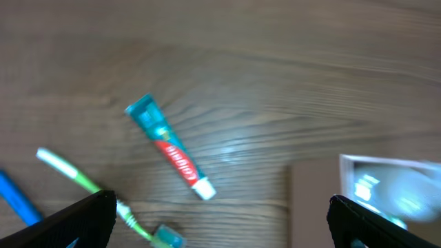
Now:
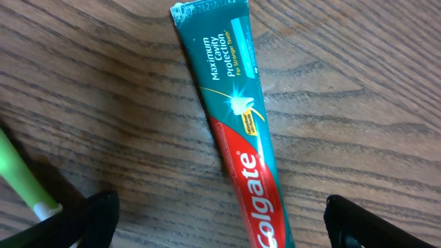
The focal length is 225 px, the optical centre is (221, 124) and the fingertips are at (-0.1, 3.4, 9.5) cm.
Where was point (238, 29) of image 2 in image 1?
[151, 106]
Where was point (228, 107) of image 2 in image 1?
[156, 134]
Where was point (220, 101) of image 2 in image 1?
[153, 133]
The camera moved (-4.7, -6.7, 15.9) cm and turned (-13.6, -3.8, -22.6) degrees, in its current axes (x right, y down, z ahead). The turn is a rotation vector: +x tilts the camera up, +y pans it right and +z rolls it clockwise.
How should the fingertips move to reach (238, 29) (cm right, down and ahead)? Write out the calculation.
In image 1: (151, 106)
Lens distortion: small
Without the rotation = (151, 106) rotated by (13.6, 3.8, 22.6) degrees = (186, 28)
Disparity in x = 186 − 238 = -52 px
Pixels from centre = 186 − 221 = -35 px
Depth = (focal length × move right − pixels from centre × move ahead) ÷ disparity = (225 × (-4.7) − (-35) × 15.9) ÷ (-52) = (-1057.5 − (-556.5)) ÷ (-52) = -501 ÷ (-52) = 9.6 cm
Right of the camera = (x − centre x) × depth ÷ focal length = (238 − 221) × 9.6 ÷ 225 = 0.7 cm
Down from the camera = (y − centre y) × depth ÷ focal length = (29 − 124) × 9.6 ÷ 225 = -4.1 cm
Offset = (right, down, depth) − fingertips = (0.7, -4.1, 9.6) − (-0.1, 3.4, 9.5) = (0.8, -7.5, 0.1) cm
Between the fingers? no
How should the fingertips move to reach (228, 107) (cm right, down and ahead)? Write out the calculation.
In image 1: (156, 134)
Lens distortion: small
Without the rotation = (156, 134) rotated by (13.6, 3.8, 22.6) degrees = (182, 58)
Disparity in y = 58 − 107 = -49 px
Pixels from centre = 58 − 124 = -66 px
Depth = (focal length × move down − pixels from centre × move ahead) ÷ disparity = (225 × (-6.7) − (-66) × 15.9) ÷ (-49) = (-1507.5 − (-1049.4)) ÷ (-49) = -458.1 ÷ (-49) = 9.3 cm
Right of the camera = (x − centre x) × depth ÷ focal length = (228 − 221) × 9.3 ÷ 225 = 0.3 cm
Down from the camera = (y − centre y) × depth ÷ focal length = (107 − 124) × 9.3 ÷ 225 = -0.7 cm
Offset = (right, down, depth) − fingertips = (0.3, -0.7, 9.3) − (-0.1, 3.4, 9.5) = (0.4, -4.1, -0.2) cm
Between the fingers? no
